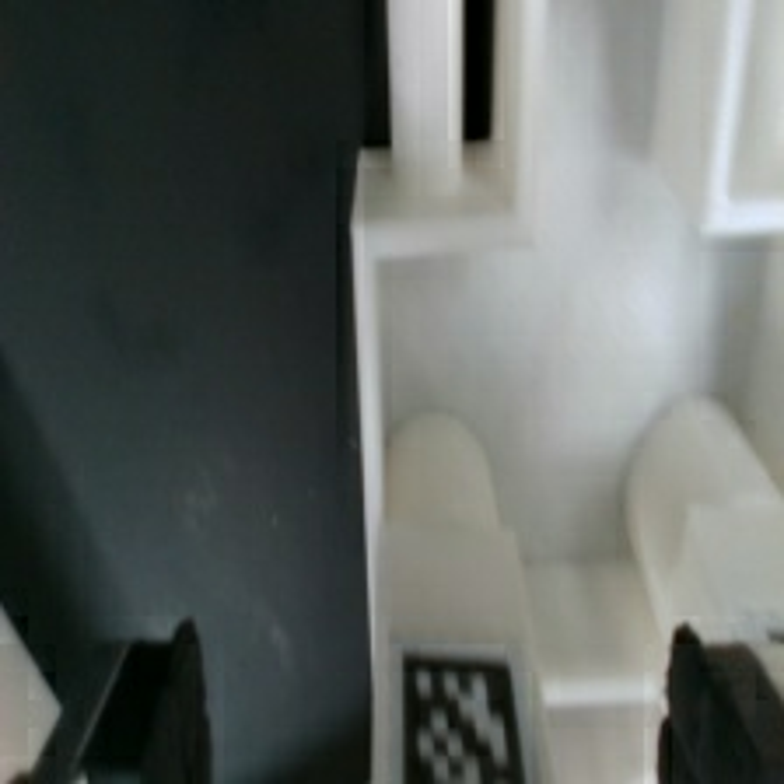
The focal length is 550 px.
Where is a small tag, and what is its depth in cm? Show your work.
Location: (456, 719)
Edge pixels: (404, 717), (516, 717)
Size in pixels = 516 - 404 = 112 px
Physical size: about 2.0 cm
Distance = focal length * physical size / size in pixels = 550 * 2.0 / 112 = 9.8 cm
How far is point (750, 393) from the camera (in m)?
0.145
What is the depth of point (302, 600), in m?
0.166
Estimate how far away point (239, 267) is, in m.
0.137
